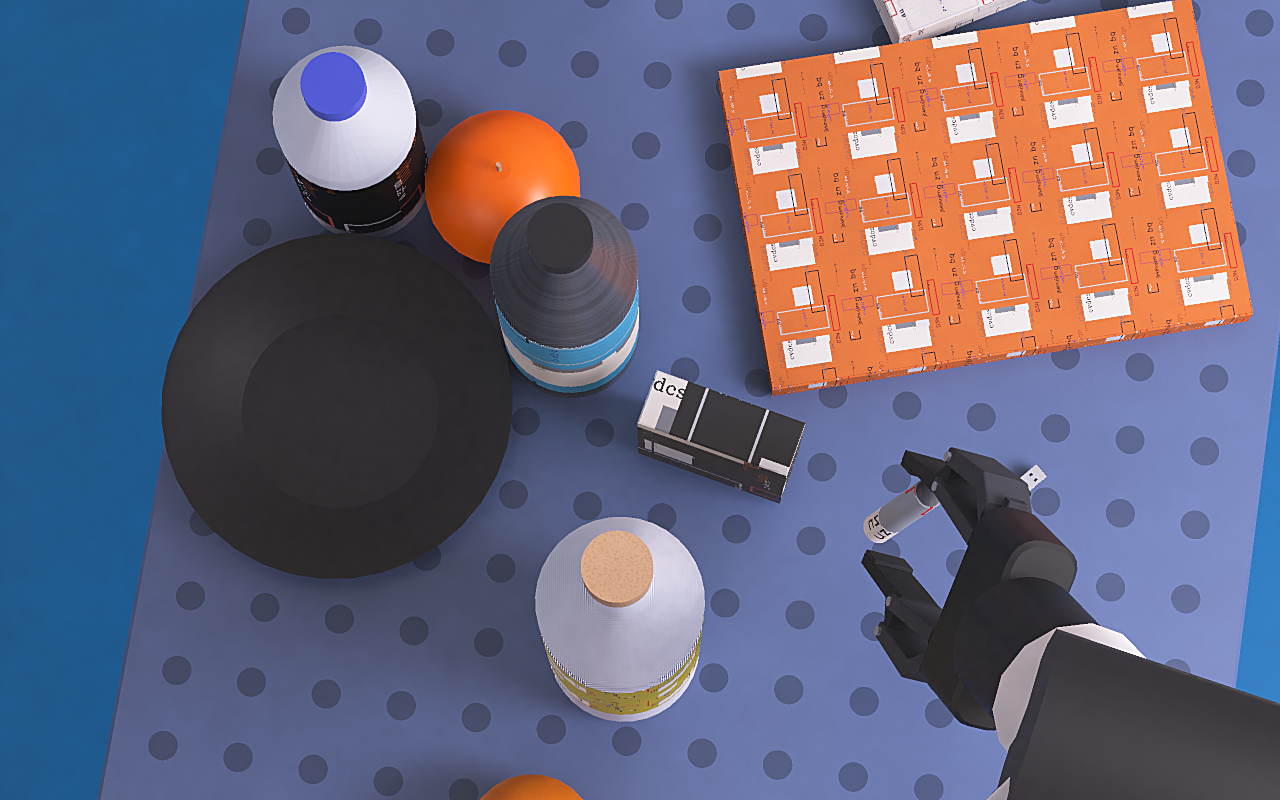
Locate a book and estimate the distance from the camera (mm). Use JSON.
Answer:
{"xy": [983, 197], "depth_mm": 1668}

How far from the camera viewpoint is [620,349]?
1604 millimetres

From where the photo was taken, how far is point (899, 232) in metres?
1.67

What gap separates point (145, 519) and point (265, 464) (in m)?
0.71

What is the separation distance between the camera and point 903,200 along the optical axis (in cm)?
166.8

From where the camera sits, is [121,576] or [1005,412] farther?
[121,576]

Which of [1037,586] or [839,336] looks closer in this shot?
[1037,586]

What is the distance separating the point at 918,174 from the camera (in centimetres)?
167.1

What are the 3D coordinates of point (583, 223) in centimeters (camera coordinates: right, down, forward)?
(-2.5, -7.9, 146.7)

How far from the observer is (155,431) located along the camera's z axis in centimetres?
235.7

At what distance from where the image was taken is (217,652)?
1.65 m

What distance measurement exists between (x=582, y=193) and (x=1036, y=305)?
0.24 metres

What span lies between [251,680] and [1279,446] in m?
0.97

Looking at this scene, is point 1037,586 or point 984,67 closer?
point 1037,586

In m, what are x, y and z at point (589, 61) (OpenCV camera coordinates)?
(-0.026, -0.176, 1.701)

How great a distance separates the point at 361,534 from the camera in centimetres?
164.5

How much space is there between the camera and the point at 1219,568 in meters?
1.65

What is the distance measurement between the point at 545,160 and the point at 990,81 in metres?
0.24
